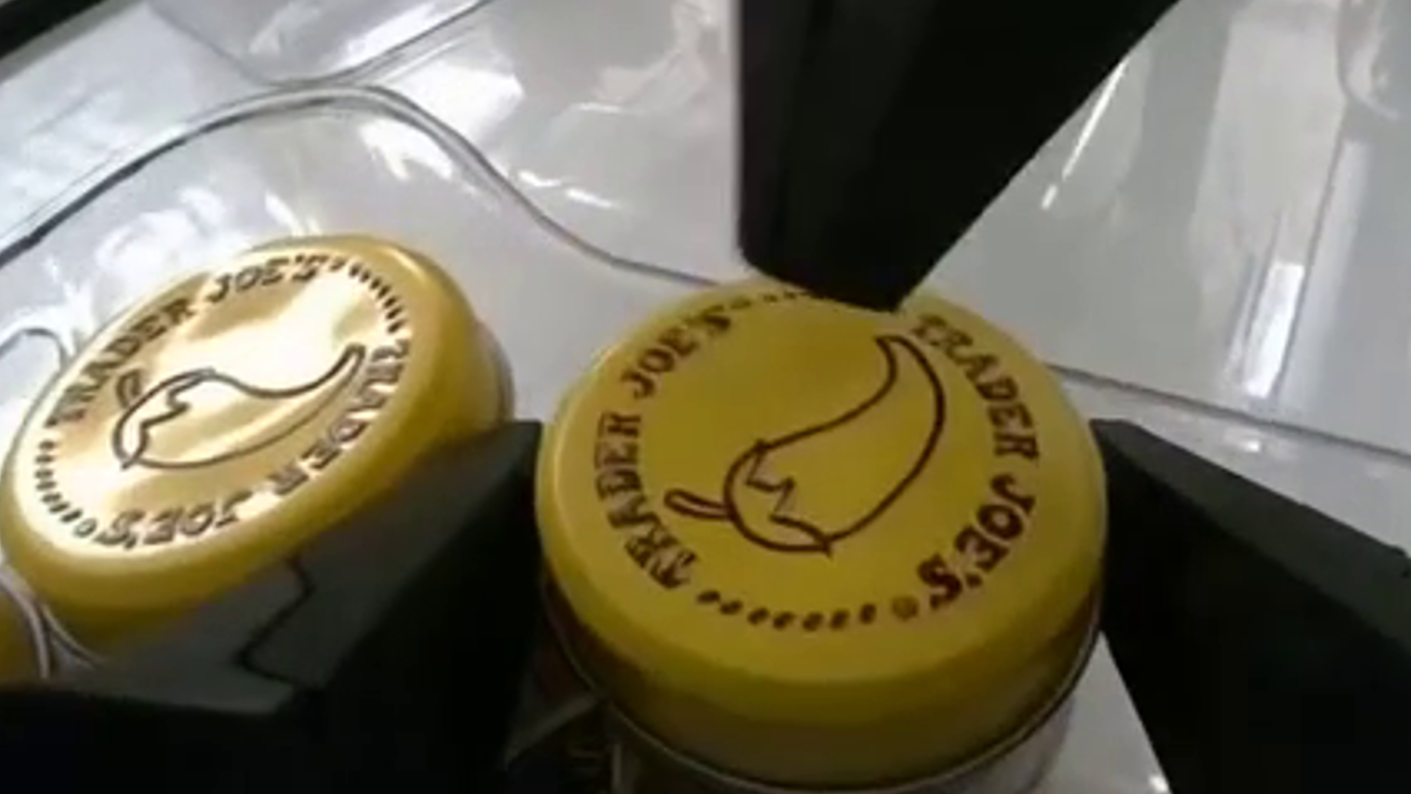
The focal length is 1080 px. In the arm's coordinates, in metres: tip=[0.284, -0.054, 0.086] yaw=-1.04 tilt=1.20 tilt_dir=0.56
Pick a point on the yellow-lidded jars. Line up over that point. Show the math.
Yellow-lidded jars: at (818, 516)
Going straight down, the gripper lands at: (824, 476)
Gap right in the picture ≈ -0.002 m
Gap up in the picture ≈ -0.016 m
Picture right, in the arm's axes = (cos(yaw), sin(yaw)) = (cos(-1.04), sin(-1.04)) = (0.506, -0.862)
Picture up, in the arm's axes = (-sin(yaw), cos(yaw)) = (0.862, 0.506)
Move = gap right * picture right + gap up * picture up = -0.002 * (0.506, -0.862) + (-0.016) * (0.862, 0.506) = (-0.015, -0.006) m
New position = tip + move = (0.284, -0.054) + (-0.015, -0.006) = (0.269, -0.060) m
Distance to move = sqrt((-0.015)^2 + (-0.006)^2) = 0.016 m
Already lined up (within 0.02 m)? 0.016 < 0.02, so yes
